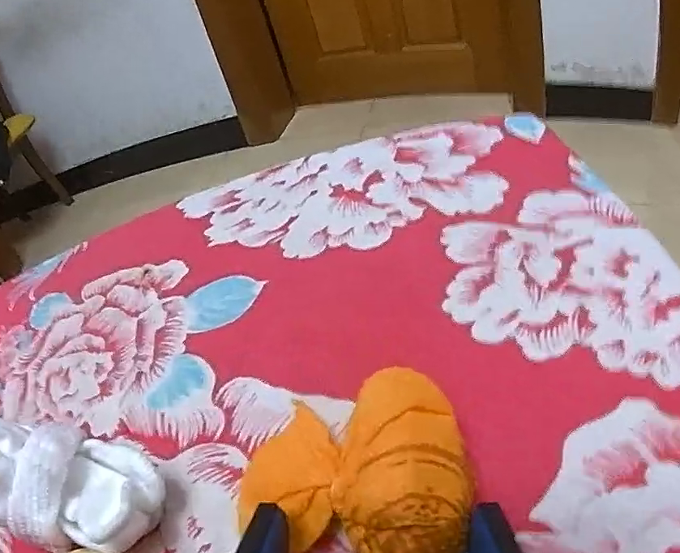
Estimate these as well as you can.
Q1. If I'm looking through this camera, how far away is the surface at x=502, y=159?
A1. 24.7 centimetres

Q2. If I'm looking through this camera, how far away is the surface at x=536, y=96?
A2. 139.6 centimetres

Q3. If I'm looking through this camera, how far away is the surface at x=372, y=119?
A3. 163.7 centimetres

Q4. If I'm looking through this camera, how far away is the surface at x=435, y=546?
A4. 10.0 centimetres

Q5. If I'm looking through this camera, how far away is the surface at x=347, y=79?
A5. 174.8 centimetres

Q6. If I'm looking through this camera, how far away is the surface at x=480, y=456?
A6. 13.1 centimetres

